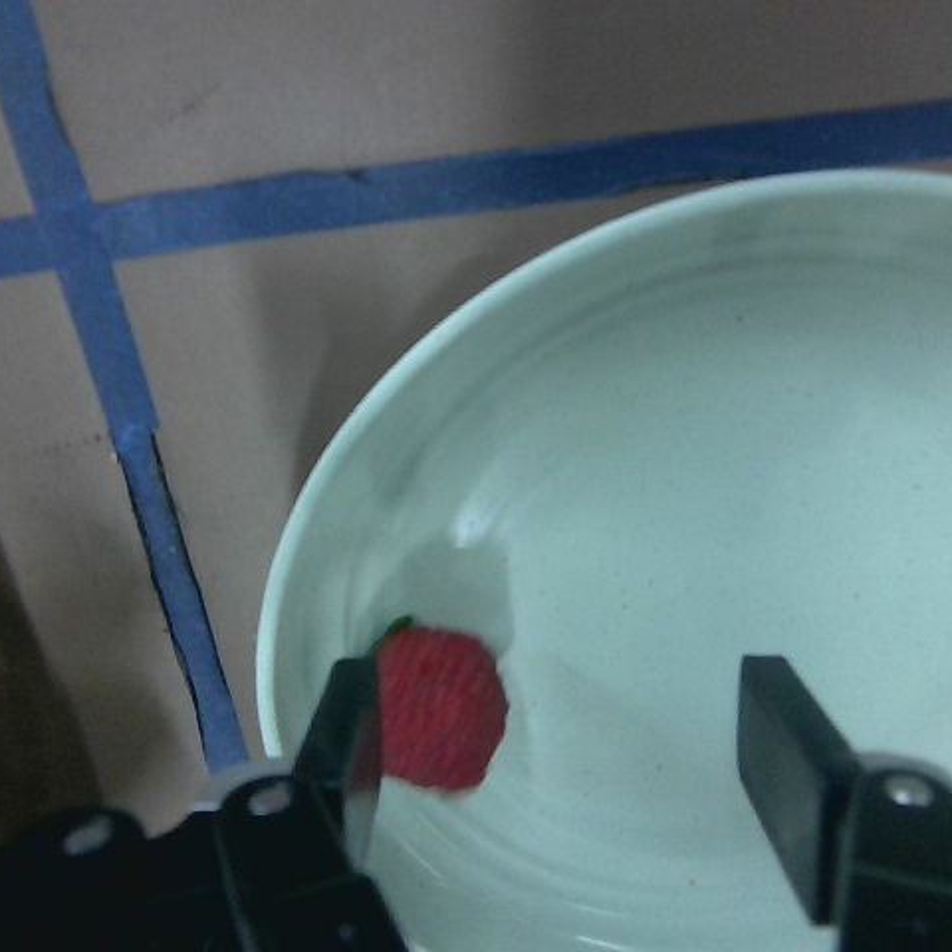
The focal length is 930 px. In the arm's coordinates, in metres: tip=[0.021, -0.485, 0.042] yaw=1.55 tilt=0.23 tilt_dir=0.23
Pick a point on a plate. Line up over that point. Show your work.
Plate: at (790, 415)
Spot straight below the gripper: (545, 594)
Gap right in the image ≈ 0.045 m
Gap up in the image ≈ 0.038 m
Image right, in the arm's axes = (cos(yaw), sin(yaw)) = (cos(1.55), sin(1.55)) = (0.021, 1.000)
Image up, in the arm's axes = (-sin(yaw), cos(yaw)) = (-1.000, 0.021)
Move = gap right × image right + gap up × image up = 0.045 × (0.021, 1.000) + 0.038 × (-1.000, 0.021) = (-0.037, 0.046) m
Target = tip + move = (0.021, -0.485) + (-0.037, 0.046) = (-0.016, -0.439) m
Distance to move = √((-0.037)² + 0.046²) = 0.059 m
Lined up to begin with (within 0.02 m)? 0.059 ≥ 0.02, so no
